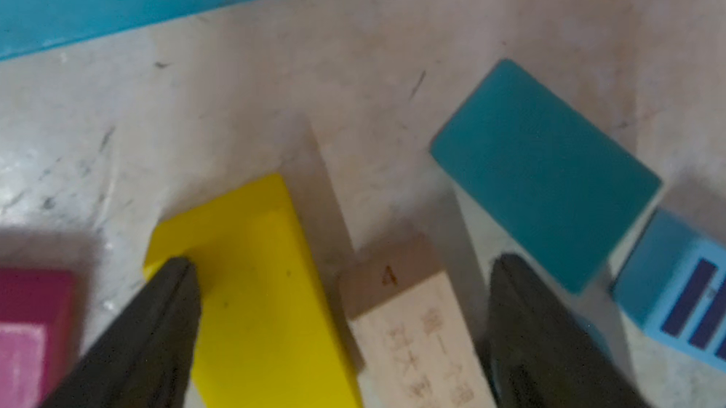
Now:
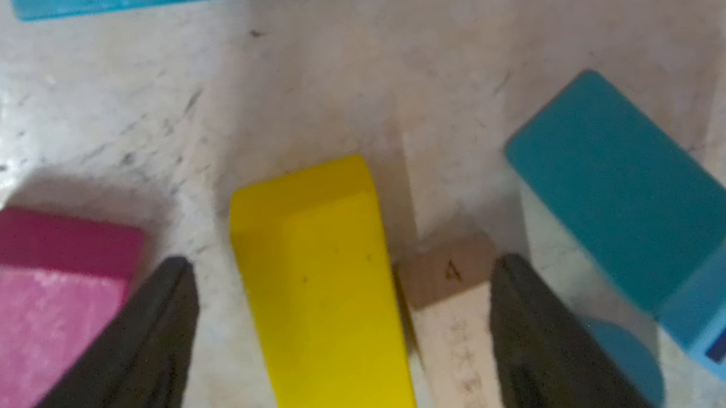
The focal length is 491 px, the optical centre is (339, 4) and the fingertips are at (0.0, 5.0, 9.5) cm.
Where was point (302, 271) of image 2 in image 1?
[222, 295]
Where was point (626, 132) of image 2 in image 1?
[542, 117]
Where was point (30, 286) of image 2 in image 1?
out of view
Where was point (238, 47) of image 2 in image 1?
[146, 80]
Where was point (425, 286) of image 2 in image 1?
[362, 294]
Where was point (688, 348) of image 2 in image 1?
[644, 326]
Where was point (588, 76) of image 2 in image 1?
[504, 65]
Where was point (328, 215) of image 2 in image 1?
[246, 236]
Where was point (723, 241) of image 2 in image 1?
[650, 214]
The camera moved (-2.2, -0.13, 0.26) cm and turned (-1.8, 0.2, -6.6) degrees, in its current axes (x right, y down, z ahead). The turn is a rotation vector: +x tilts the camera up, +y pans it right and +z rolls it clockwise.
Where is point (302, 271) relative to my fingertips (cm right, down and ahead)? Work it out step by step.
In image 1: (222, 295)
Lens distortion: small
Corrected for the turn = (222, 295) rotated by (1.8, -0.2, 6.6) degrees = (191, 260)
Parallax in x = 191 - 302 = -111 px
Pixels from centre = 191 - 339 = -148 px
Depth = (focal length · move right - pixels from centre · move ahead) / parallax = (491 · (-2.2) - (-148) · 0.26) / (-111) = (-1080.2 - (-38.48)) / (-111) = -1041.72 / (-111) = 9.4 cm
Right of the camera ≈ -0.7 cm
Down from the camera ≈ 4.8 cm
From the fingertips = (right, down, depth) - fingertips = (-0.7, 4.8, 9.4) - (0.0, 5.0, 9.5) = (-0.7, -0.2, -0.1) cm
Between the fingers? yes
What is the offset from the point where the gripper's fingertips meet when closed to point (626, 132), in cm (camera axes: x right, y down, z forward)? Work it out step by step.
In image 1: (542, 117)
Lens distortion: small
Corrected for the turn = (542, 117) rotated by (1.8, -0.2, 6.6) degrees = (525, 123)
Parallax in x = 525 - 626 = -101 px
Pixels from centre = 525 - 339 = 186 px
Depth = (focal length · move right - pixels from centre · move ahead) / parallax = (491 · (-2.2) - 186 · 0.26) / (-101) = (-1080.2 - 48.36) / (-101) = -1128.56 / (-101) = 11.2 cm
Right of the camera ≈ 6.5 cm
Down from the camera ≈ 2.7 cm
From the fingertips = (right, down, depth) - fingertips = (6.5, 2.7, 11.2) - (0.0, 5.0, 9.5) = (6.5, -2.3, 1.7) cm
Between the fingers? no
